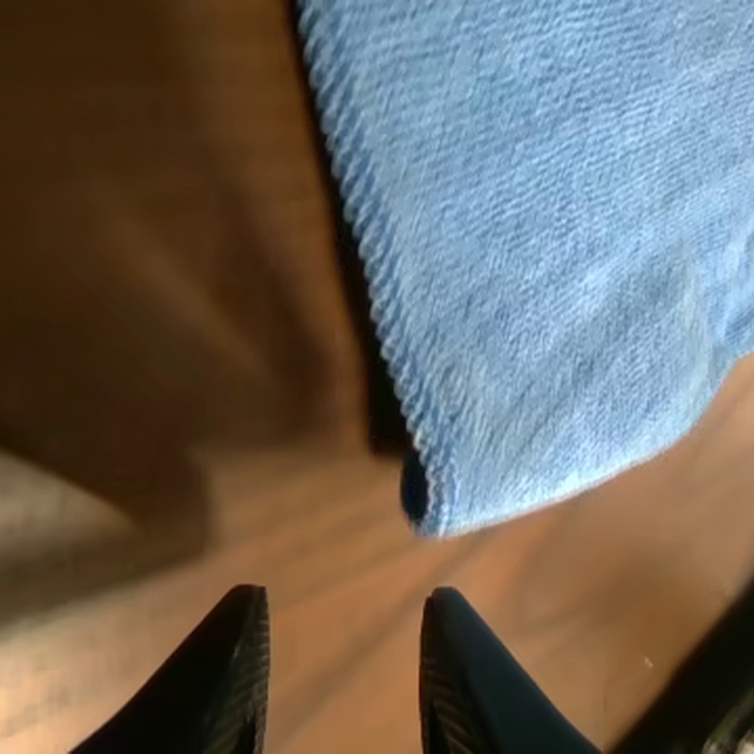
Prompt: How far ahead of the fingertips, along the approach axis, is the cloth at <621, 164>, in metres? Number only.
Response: 0.071

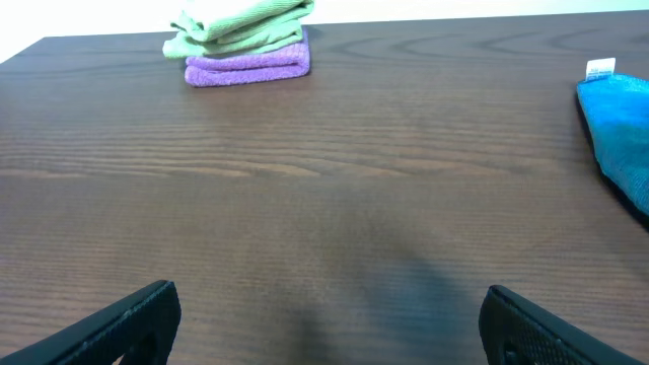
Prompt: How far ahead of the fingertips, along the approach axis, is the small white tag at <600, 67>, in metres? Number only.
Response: 0.311

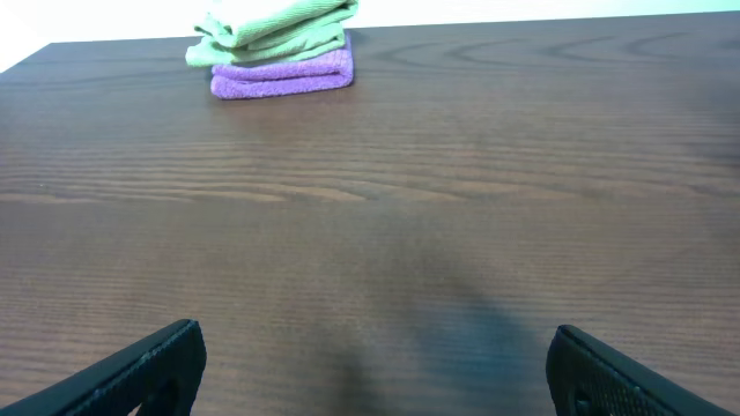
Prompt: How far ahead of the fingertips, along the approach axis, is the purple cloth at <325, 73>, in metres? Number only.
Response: 0.357

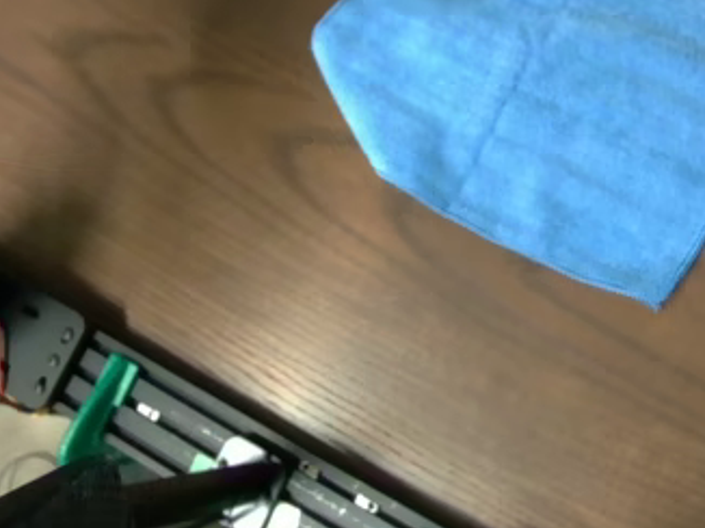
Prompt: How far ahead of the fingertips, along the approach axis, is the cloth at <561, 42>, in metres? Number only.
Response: 0.415

